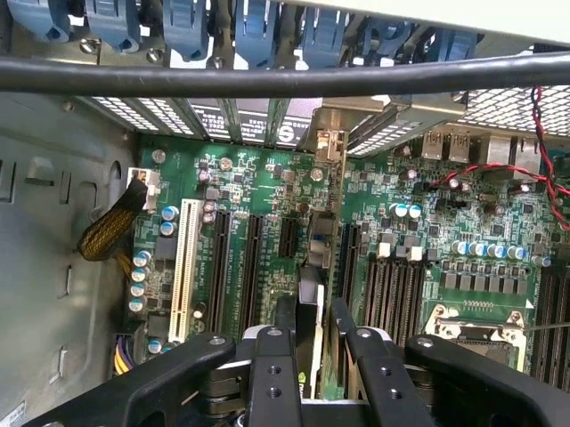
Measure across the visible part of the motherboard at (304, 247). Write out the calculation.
Actual span ≈ 28.0 cm
Edge pixels: (134, 242), (550, 256)
Span in the image = sqrt((550 - 134)^2 + (256 - 242)^2) = 416 px
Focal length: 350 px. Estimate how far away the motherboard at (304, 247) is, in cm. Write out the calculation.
Depth = focal length * actual span / span in the image = 350 * 28.0 / 416 = 23.6 cm
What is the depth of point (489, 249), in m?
0.24
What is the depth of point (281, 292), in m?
0.23
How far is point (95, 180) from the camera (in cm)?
17.9
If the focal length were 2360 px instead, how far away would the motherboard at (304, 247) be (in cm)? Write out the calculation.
Depth = focal length * actual span / span in the image = 2360 * 28.0 / 416 = 158.8 cm
